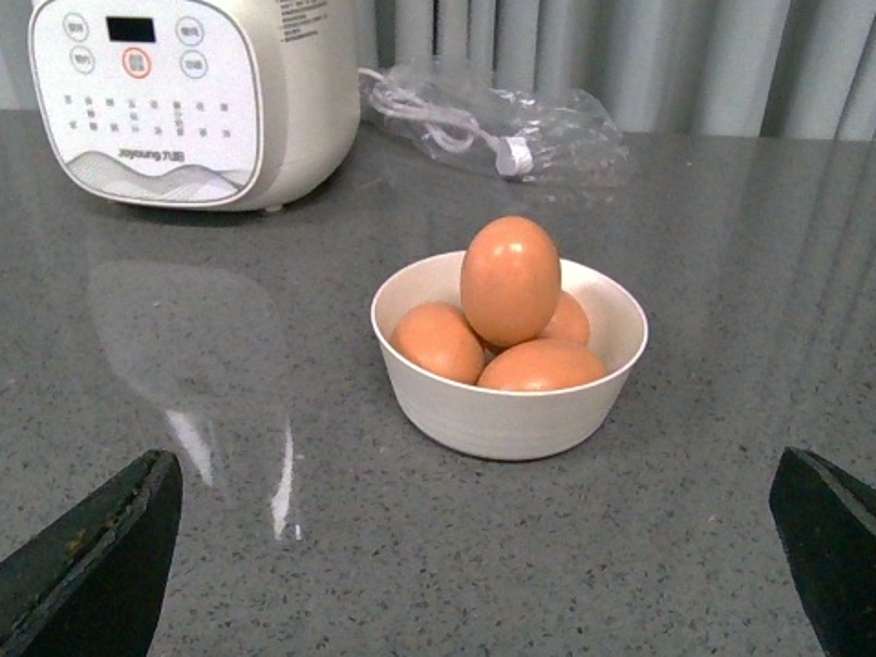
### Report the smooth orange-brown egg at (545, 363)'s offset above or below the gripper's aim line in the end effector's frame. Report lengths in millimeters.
down by 95 millimeters

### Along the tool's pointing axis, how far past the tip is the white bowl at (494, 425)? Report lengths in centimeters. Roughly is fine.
15 centimeters

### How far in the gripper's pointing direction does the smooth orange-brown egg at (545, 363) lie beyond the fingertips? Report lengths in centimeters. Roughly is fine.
16 centimeters

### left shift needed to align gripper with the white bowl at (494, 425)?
no

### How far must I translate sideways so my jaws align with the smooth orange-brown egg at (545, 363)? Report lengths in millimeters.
right by 48 millimeters

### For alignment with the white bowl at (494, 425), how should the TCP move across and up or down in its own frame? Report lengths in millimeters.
right by 26 millimeters / down by 111 millimeters

